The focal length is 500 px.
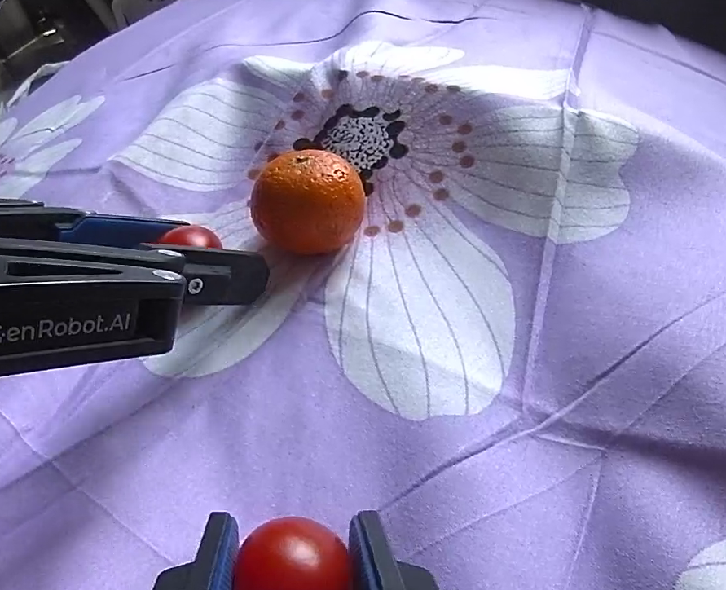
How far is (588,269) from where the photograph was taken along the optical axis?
156 millimetres

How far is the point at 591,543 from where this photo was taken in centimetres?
10.3

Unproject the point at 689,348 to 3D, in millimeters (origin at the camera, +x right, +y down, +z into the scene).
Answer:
(94, 10, 122)

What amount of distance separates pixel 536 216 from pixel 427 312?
5.7cm

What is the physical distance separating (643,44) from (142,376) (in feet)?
1.383

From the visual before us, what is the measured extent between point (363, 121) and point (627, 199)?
116 mm

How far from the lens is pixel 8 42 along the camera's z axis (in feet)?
5.682

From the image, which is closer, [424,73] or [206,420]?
[206,420]

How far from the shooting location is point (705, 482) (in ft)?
0.319

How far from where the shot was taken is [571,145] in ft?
0.606

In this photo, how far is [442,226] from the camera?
0.189 metres

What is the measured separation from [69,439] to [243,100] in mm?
189

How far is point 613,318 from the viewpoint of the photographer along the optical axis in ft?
0.463

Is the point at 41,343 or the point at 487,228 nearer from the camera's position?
the point at 41,343

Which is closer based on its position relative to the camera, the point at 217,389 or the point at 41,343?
the point at 41,343

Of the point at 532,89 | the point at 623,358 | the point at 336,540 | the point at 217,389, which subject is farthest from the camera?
the point at 532,89

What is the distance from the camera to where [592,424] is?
0.410ft

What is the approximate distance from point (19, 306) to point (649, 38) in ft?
1.516

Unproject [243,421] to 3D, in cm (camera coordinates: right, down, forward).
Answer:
(-3.6, 3.8, 14.4)

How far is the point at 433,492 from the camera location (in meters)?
0.122

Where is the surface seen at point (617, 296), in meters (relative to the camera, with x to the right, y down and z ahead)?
(0.081, -0.003, 0.146)

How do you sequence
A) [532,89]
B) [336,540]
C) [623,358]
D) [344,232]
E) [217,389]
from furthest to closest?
[532,89], [344,232], [217,389], [623,358], [336,540]

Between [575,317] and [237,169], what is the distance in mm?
160
